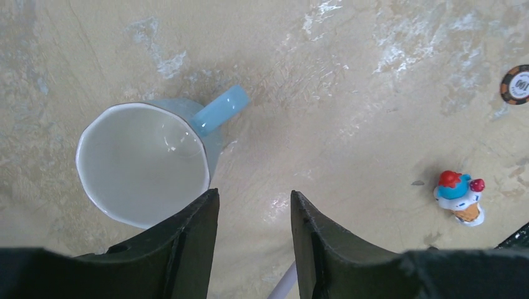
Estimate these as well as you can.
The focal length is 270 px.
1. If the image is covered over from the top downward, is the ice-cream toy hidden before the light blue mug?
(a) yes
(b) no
b
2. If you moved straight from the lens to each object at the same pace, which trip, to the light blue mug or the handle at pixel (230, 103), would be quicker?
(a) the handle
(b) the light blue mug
a
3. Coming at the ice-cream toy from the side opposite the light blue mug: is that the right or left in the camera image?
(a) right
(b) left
a
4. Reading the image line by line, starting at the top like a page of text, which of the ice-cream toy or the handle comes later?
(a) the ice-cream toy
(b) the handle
a
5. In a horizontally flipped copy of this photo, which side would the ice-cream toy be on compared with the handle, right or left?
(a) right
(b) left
b
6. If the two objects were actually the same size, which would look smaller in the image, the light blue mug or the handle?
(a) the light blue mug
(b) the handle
a
